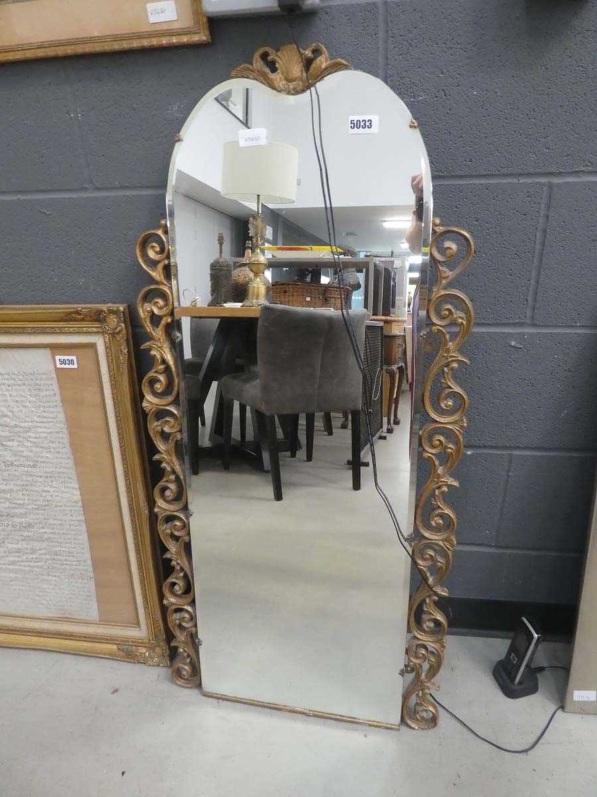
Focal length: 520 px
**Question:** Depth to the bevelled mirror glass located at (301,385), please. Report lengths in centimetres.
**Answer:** That's 95.1 centimetres.

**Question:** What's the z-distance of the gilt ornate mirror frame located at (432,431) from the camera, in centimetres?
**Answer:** I'd say 86.7 centimetres.

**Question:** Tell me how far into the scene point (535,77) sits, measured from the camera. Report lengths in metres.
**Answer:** Looks like 0.828 metres.

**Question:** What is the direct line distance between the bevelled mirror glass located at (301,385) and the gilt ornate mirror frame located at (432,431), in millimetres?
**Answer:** It comes to 247 millimetres.

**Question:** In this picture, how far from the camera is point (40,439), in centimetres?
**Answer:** The depth is 100.6 centimetres.

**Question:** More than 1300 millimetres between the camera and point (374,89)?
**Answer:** no

